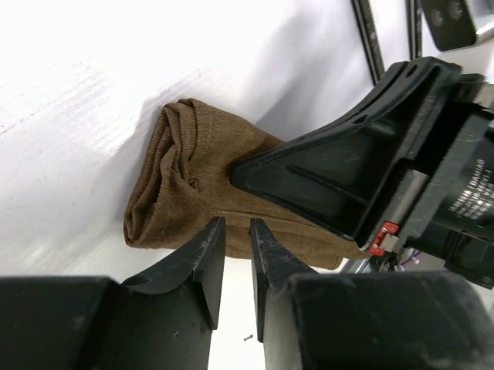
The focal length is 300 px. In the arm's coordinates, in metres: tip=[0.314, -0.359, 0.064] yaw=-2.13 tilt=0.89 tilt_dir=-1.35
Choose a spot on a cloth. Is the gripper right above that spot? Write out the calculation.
Cloth: pixel (184, 189)
Going straight down, the gripper lands at: (198, 203)
Error right in the picture: about -0.010 m
Error up in the picture: about 0.012 m
Picture right, in the arm's axes = (cos(yaw), sin(yaw)) = (cos(-2.13), sin(-2.13)) = (-0.531, -0.848)
Picture up, in the arm's axes = (-sin(yaw), cos(yaw)) = (0.848, -0.531)
Move = error right * picture right + error up * picture up = -0.010 * (-0.531, -0.848) + 0.012 * (0.848, -0.531) = (0.015, 0.002) m
New position = tip + move = (0.314, -0.359) + (0.015, 0.002) = (0.329, -0.357) m
Distance to move = sqrt(0.015^2 + 0.002^2) = 0.015 m
Lined up (within 0.02 m)? 0.015 < 0.02, so yes
